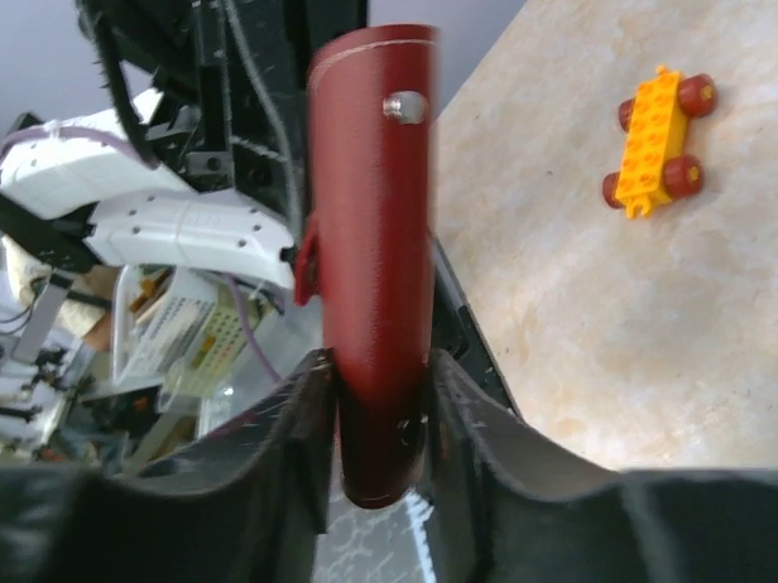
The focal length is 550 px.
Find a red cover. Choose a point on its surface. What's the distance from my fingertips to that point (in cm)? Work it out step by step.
Where the fingertips would meet: at (379, 359), depth ≈ 14.9 cm
Red cover: at (365, 249), depth ≈ 11.6 cm
Forward = object depth - fingertip depth = 11.6 - 14.9 = -3.3 cm
Right of the fingertips ≈ -0.2 cm
Down from the fingertips ≈ -2.8 cm
Total distance = √(forward² + right² + down²) = √((-3.3)² + (-0.2)² + (-2.8)²) = 4.3 cm
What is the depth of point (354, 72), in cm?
10.6
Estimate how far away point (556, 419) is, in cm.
38.1
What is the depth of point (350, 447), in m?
0.133
